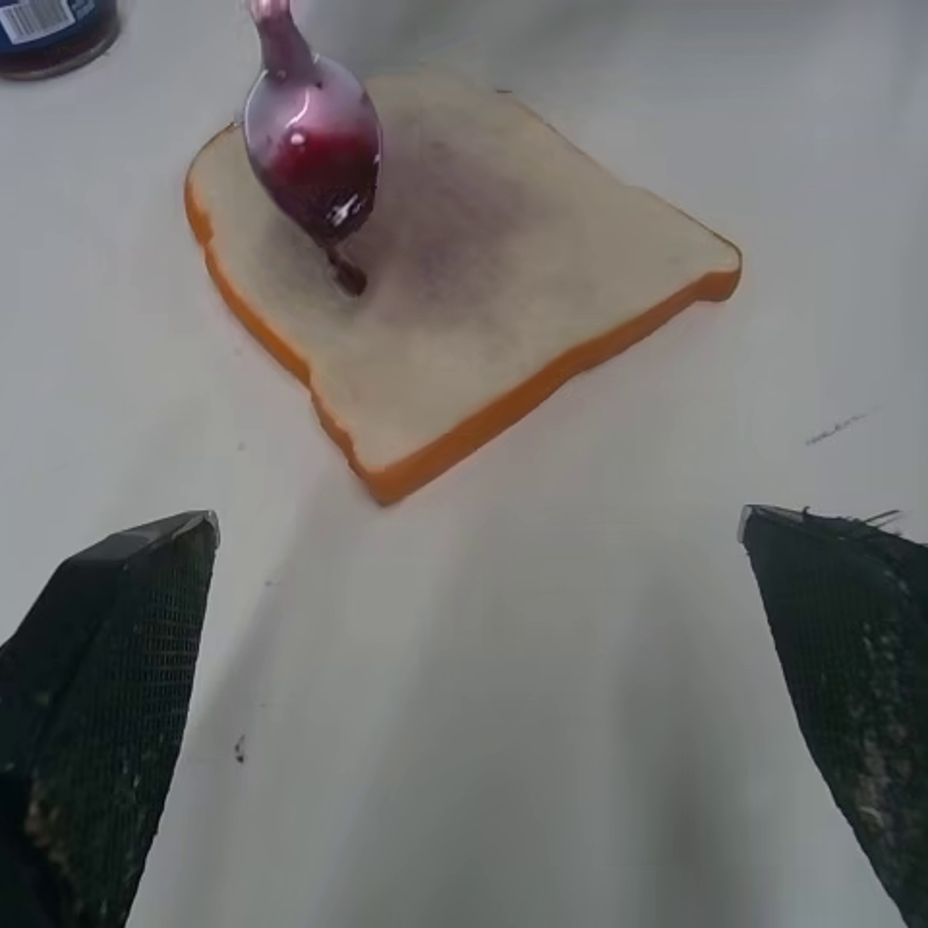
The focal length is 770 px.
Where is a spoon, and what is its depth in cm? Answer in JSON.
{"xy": [310, 116], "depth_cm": 15.2}
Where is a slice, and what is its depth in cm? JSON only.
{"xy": [517, 265], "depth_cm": 19.7}
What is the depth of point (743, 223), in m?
0.21
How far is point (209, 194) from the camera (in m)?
0.22
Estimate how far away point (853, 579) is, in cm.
7.4
